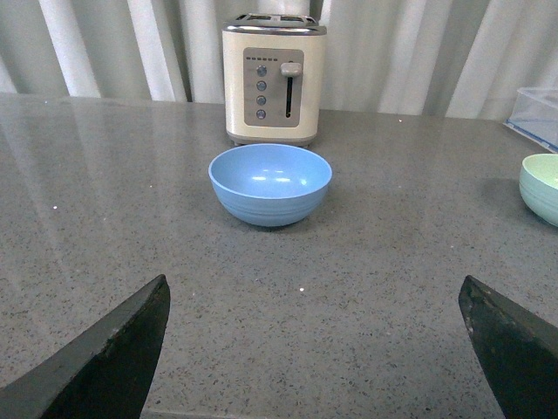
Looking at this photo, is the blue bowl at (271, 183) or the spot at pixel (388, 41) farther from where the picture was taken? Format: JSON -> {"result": "spot at pixel (388, 41)"}
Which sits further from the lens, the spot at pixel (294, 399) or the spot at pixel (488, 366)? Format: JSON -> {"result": "spot at pixel (294, 399)"}
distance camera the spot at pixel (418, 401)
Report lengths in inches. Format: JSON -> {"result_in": 8.9}
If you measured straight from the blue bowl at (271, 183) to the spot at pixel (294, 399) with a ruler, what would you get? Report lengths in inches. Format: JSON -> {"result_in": 10.9}
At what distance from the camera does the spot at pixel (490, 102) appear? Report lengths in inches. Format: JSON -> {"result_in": 29.8}
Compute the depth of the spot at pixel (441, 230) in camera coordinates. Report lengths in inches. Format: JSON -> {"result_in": 15.5}
